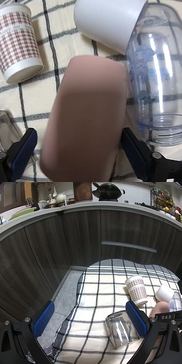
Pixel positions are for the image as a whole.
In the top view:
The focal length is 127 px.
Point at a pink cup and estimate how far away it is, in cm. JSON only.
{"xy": [86, 119], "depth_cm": 8.5}
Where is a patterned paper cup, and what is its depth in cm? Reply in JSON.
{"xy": [14, 45], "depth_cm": 12.1}
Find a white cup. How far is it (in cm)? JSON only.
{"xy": [107, 16], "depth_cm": 9.1}
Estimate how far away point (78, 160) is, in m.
0.080
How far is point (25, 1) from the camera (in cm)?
17.9
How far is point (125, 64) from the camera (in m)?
0.143
